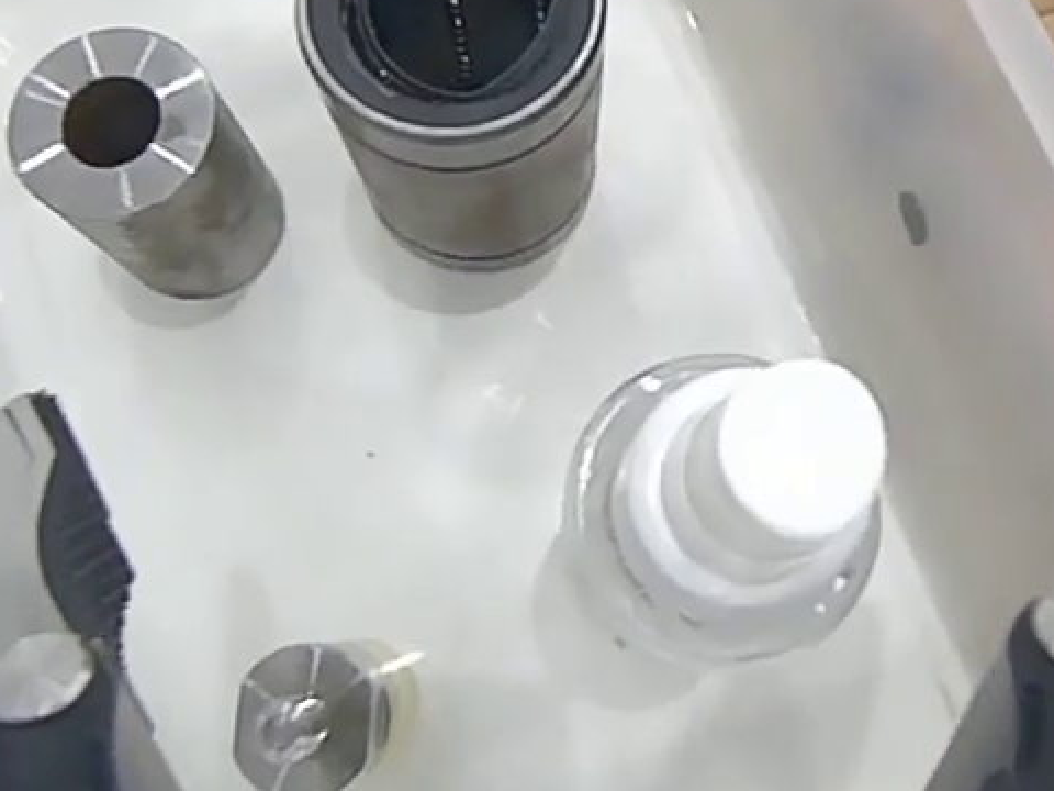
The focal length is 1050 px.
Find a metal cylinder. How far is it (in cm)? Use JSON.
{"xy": [453, 5], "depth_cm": 19.4}
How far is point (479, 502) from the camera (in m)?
0.23
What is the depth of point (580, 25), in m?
0.17
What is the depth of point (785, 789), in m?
0.21
